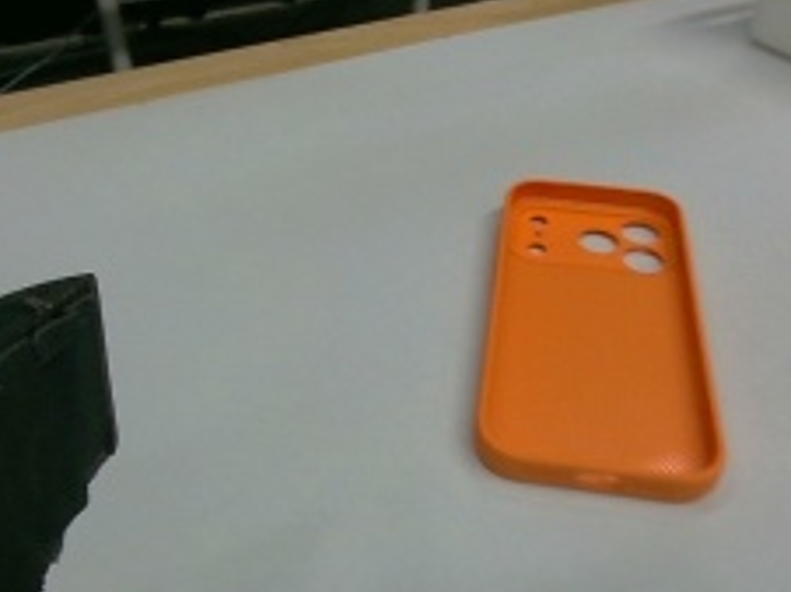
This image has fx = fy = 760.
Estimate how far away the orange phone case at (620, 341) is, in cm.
26.5
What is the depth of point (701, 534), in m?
0.21
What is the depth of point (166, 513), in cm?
21.3
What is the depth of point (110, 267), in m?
0.30
